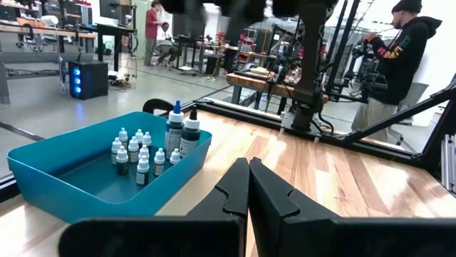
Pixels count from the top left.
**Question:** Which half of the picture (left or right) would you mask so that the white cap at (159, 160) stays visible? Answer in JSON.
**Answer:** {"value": "right"}

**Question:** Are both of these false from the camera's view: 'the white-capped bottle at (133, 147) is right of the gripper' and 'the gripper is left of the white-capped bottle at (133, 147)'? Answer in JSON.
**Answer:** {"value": "yes"}

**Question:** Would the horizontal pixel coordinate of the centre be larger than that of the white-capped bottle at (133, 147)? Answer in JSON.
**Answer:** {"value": "yes"}

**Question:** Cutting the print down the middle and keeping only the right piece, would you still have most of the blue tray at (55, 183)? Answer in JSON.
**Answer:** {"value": "no"}

